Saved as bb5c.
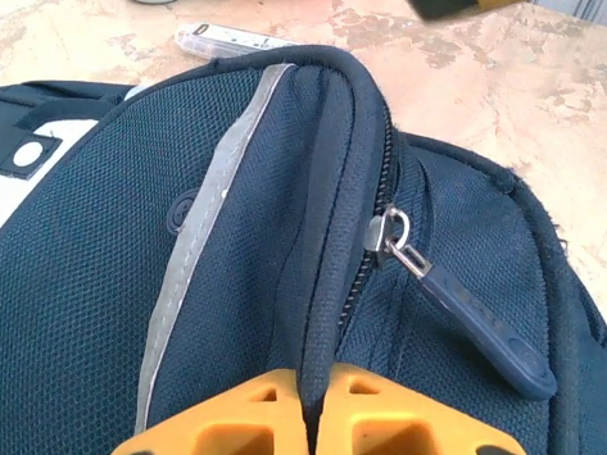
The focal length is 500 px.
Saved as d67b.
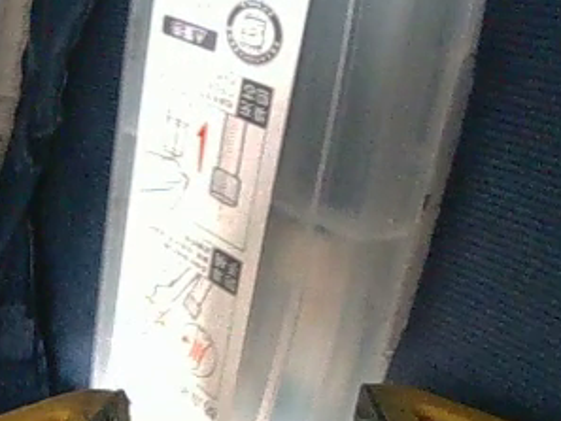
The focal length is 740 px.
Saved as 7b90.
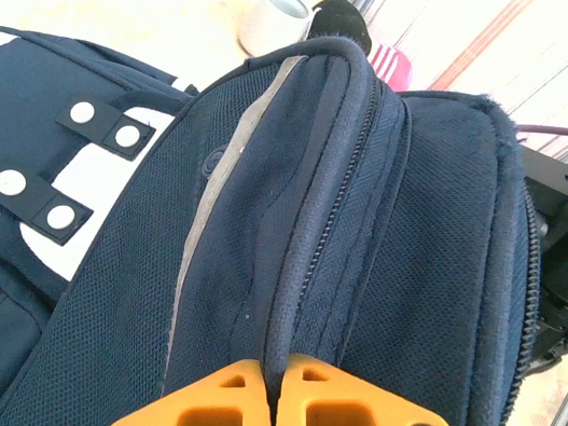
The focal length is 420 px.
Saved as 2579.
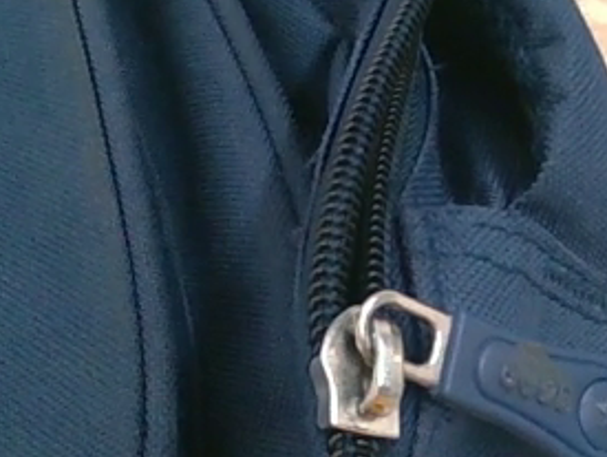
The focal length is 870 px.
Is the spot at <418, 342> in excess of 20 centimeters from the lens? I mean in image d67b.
no
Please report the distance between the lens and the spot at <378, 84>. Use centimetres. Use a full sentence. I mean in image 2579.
The estimated depth of the spot at <378, 84> from the camera is 9.7 centimeters.
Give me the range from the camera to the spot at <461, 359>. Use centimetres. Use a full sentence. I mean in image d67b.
Measured from the camera, the spot at <461, 359> is 8.8 centimeters away.
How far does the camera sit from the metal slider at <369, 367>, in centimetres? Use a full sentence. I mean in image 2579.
From the lens, the metal slider at <369, 367> is about 8.7 centimeters away.
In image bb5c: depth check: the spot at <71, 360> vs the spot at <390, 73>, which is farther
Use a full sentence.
Between the spot at <390, 73> and the spot at <71, 360>, the one that lies farther from the camera is the spot at <390, 73>.
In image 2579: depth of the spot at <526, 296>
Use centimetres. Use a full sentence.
From where the picture was taken, the spot at <526, 296> is about 10.3 centimeters away.
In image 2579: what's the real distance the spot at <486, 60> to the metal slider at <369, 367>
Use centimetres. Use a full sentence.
A straight line from the spot at <486, 60> to the metal slider at <369, 367> would be 5.2 centimeters long.
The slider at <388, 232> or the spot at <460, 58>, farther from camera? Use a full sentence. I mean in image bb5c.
Out of the slider at <388, 232> and the spot at <460, 58>, the one further from the camera is the spot at <460, 58>.
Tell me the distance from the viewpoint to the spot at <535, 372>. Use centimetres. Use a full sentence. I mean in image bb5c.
The camera's distance to the spot at <535, 372> comes out to 10.0 centimeters.
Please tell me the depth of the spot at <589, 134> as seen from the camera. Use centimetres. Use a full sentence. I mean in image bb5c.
By my estimate, the spot at <589, 134> is 42.9 centimeters from the camera.
